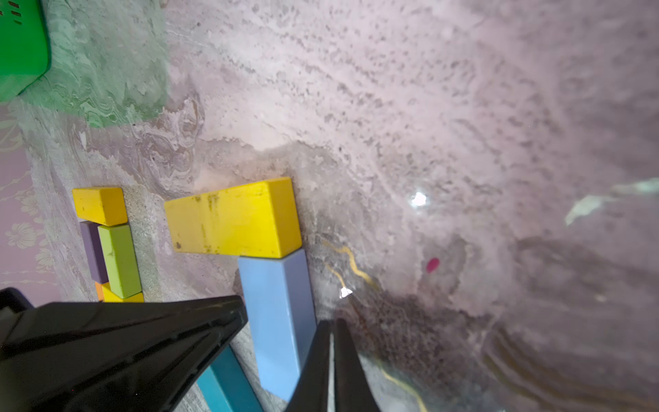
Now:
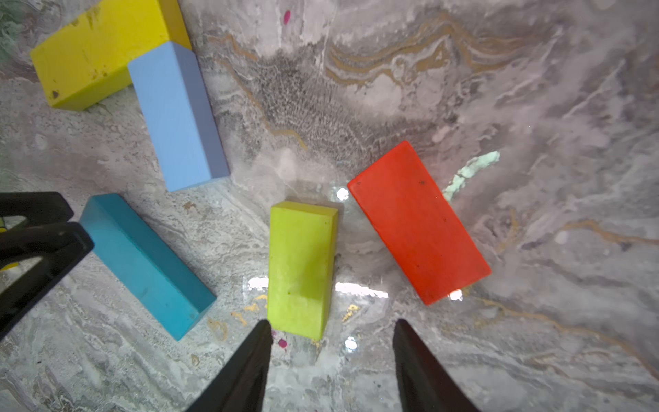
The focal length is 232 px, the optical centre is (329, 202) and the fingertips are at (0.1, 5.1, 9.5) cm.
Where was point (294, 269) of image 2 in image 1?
out of view
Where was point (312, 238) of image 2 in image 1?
out of view
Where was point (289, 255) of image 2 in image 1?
out of view
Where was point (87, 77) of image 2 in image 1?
[202, 247]
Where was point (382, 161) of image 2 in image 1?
out of view
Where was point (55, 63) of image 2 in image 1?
[180, 222]
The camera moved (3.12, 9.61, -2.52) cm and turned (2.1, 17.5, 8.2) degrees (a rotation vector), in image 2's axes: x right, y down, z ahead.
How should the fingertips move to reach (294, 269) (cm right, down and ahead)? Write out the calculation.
In image 1: out of view, so can't triangulate
Depth: about 11.2 cm
Right of the camera: about -1.7 cm
Down from the camera: about 3.0 cm
Offset = (right, down, depth) - fingertips = (-1.7, 3.0, 11.2) - (0.1, 5.1, 9.5) = (-1.8, -2.1, 1.7) cm
Between the fingers? no
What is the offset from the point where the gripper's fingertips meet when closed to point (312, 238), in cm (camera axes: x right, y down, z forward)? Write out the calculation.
In image 1: out of view, so can't triangulate
Depth: about 10.6 cm
Right of the camera = (x - centre x) * depth / focal length = (312 - 329) * 10.6 / 232 = -0.8 cm
Down from the camera = (y - centre y) * depth / focal length = (238 - 202) * 10.6 / 232 = 1.6 cm
Offset = (right, down, depth) - fingertips = (-0.8, 1.6, 10.6) - (0.1, 5.1, 9.5) = (-0.9, -3.5, 1.1) cm
Between the fingers? no
